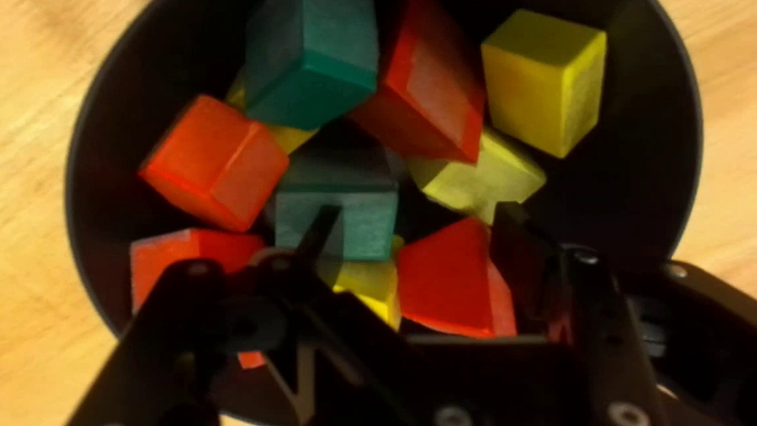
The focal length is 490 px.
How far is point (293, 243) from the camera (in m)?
0.159
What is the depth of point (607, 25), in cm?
12.7
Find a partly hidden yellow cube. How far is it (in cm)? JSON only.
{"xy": [543, 50], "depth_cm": 13.4}
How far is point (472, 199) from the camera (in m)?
0.171
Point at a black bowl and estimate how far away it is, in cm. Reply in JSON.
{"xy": [611, 204], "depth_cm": 15.8}
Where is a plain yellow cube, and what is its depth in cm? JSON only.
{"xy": [289, 136], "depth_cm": 14.9}
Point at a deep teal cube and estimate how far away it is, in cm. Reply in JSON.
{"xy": [313, 45], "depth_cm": 11.9}
